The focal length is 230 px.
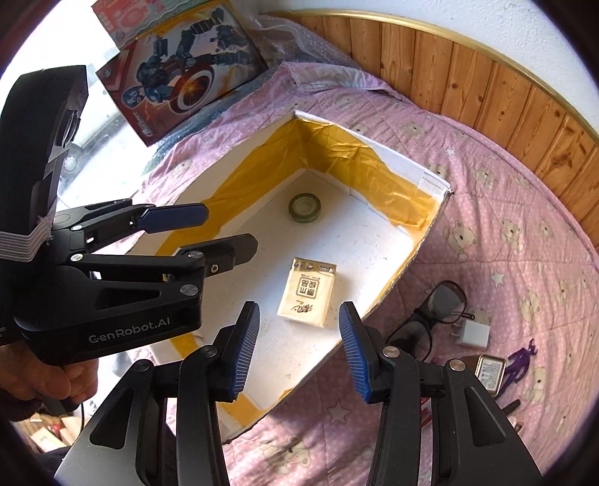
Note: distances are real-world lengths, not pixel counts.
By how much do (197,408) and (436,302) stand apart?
0.885ft

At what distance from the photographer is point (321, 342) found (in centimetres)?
25.6

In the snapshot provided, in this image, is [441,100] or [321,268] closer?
[321,268]

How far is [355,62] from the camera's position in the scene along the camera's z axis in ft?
1.510

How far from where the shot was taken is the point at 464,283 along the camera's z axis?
0.826 ft

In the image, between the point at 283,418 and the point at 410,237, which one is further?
the point at 410,237

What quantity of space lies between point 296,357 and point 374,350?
0.197 metres

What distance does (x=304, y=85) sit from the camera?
0.495 metres

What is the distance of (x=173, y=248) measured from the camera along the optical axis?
0.273 metres

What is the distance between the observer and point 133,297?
7.1cm

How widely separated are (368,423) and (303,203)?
0.311 m

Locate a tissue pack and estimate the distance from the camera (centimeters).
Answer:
[307,293], 26.0 centimeters

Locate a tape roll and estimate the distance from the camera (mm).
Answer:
(304, 207), 337 mm

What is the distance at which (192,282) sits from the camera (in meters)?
0.092

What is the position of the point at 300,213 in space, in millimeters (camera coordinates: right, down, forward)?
(6, -50, 334)

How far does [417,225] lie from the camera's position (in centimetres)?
26.5

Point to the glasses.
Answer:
[434, 314]

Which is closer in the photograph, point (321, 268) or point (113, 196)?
point (321, 268)

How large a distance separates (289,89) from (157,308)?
0.640 m

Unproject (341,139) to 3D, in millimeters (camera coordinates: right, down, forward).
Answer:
(55, -133, 258)
